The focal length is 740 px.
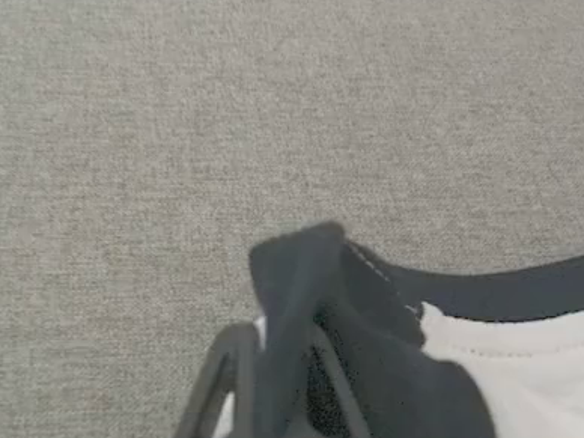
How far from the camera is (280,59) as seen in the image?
242mm

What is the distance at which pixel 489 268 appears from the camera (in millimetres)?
193

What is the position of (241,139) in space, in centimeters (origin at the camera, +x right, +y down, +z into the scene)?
(-1.5, -2.3, 21.5)

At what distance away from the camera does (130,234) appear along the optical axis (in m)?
0.189

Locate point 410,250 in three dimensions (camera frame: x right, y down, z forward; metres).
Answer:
(0.031, 0.009, 0.195)

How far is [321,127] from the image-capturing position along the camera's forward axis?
8.72 inches

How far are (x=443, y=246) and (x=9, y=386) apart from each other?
0.112m

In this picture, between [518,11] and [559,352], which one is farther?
[518,11]

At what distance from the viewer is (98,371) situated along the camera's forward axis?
165 mm

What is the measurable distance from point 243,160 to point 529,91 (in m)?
0.101

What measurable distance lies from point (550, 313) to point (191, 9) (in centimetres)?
15.6

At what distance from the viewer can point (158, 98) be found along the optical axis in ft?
0.731

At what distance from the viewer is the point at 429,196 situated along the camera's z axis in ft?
0.682

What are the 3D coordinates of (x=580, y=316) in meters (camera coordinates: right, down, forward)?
(0.070, 0.024, 0.181)

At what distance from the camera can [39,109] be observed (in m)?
0.215

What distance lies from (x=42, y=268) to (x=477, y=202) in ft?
0.384

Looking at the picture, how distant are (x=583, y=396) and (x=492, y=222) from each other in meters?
0.057

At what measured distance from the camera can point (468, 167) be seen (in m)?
0.217

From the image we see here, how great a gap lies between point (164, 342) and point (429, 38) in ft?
0.488
